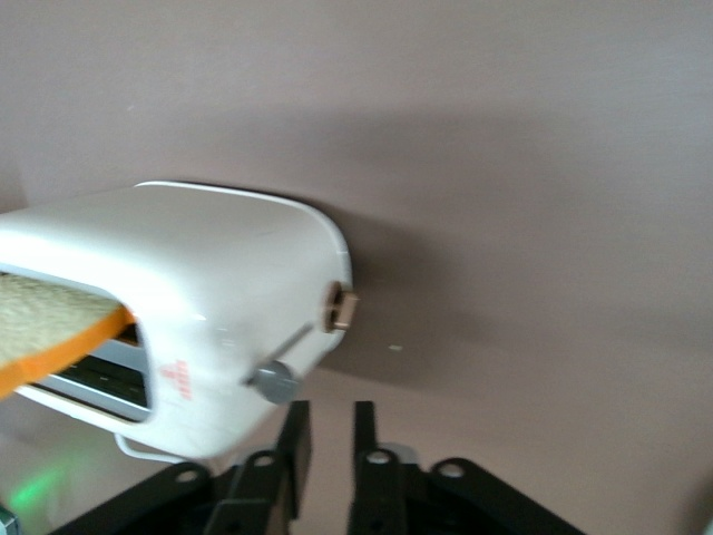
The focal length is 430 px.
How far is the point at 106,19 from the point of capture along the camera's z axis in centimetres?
37.0

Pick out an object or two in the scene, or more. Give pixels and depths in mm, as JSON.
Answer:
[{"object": "small tan knob", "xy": [340, 308], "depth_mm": 318}]

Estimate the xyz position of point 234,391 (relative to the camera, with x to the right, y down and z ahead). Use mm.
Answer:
(-68, 66, 228)

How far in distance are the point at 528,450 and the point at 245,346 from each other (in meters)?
0.255

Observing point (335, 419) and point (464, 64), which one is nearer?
point (464, 64)

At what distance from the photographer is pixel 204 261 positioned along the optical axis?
0.757 feet

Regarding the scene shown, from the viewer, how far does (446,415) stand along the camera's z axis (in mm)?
366

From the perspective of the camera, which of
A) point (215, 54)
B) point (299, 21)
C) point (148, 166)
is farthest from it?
point (148, 166)

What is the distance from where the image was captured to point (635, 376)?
0.299 m

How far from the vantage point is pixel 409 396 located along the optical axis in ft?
1.226

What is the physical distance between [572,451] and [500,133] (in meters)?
0.250

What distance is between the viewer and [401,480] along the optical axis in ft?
0.330

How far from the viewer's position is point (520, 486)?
360mm

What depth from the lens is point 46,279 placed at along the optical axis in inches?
9.67

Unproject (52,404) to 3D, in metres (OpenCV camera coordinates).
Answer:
(-0.205, 0.090, 0.282)

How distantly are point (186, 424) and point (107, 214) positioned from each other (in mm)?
145

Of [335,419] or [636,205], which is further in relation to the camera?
[335,419]

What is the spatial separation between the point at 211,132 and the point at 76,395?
225 mm
